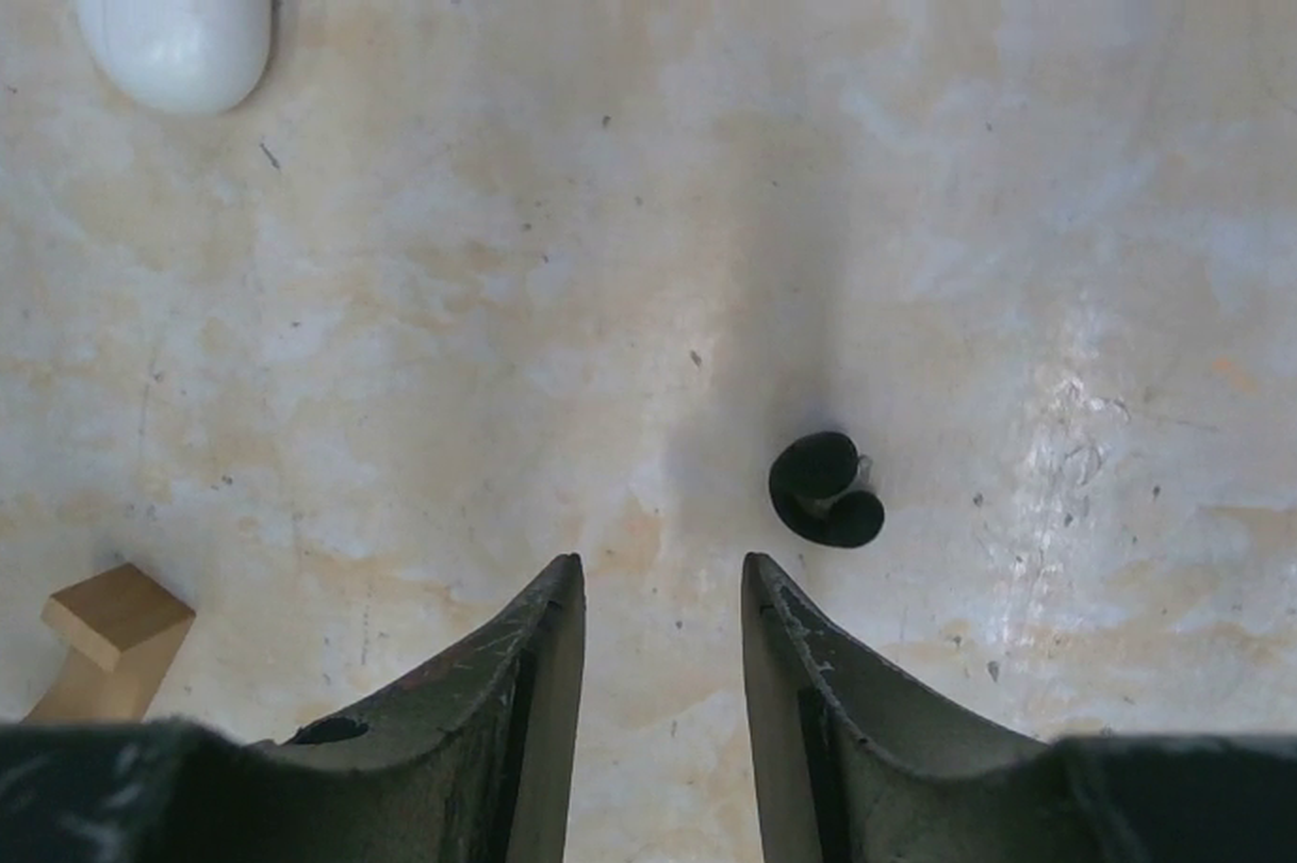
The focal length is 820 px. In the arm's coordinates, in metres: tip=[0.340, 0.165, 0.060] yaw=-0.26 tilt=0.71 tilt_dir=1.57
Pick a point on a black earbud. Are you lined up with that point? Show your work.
Black earbud: pixel (824, 490)
Where the gripper would land if lowered vertically: (706, 511)
Offset right in the picture ~ 0.028 m
Offset up in the picture ~ 0.008 m
Picture right, in the arm's axes = (cos(yaw), sin(yaw)) = (cos(-0.26), sin(-0.26)) = (0.966, -0.257)
Picture up, in the arm's axes = (-sin(yaw), cos(yaw)) = (0.257, 0.966)
Move = offset right * picture right + offset up * picture up = 0.028 * (0.966, -0.257) + 0.008 * (0.257, 0.966) = (0.029, 0.001) m
Goal = tip + move = (0.340, 0.165) + (0.029, 0.001) = (0.369, 0.166) m
Length of the move = sqrt(0.029**2 + 0.001**2) = 0.029 m
Lined up (within 0.02 m)? 0.029 >= 0.02, so no
